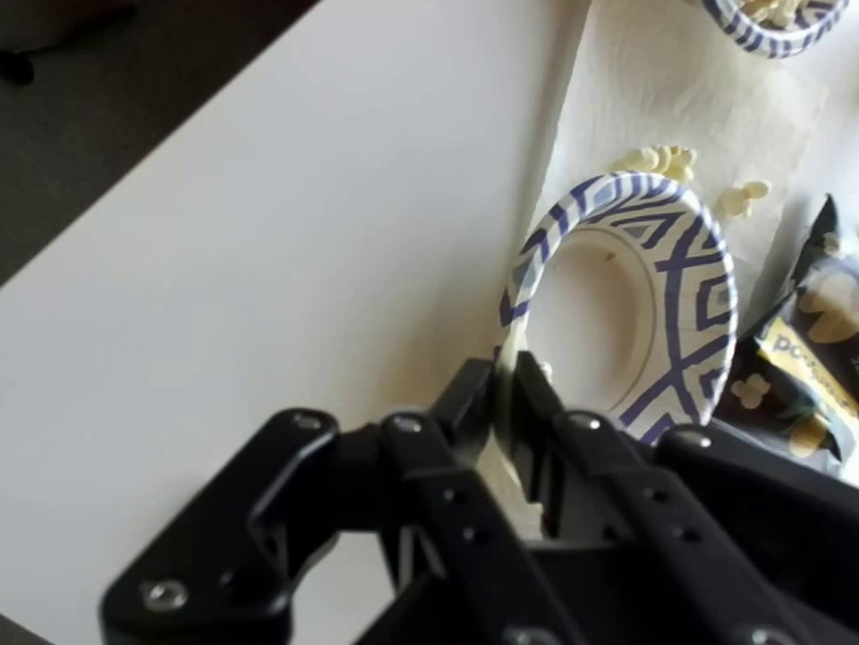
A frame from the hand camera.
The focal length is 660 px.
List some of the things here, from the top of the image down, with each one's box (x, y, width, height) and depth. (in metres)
- white paper towel: [532, 0, 295, 311]; 0.325 m
- popcorn piece: [662, 146, 35, 39]; 0.330 m
- popcorn piece: [612, 147, 47, 25]; 0.318 m
- popcorn piece: [713, 181, 58, 38]; 0.362 m
- popcorn piece: [730, 374, 41, 35]; 0.363 m

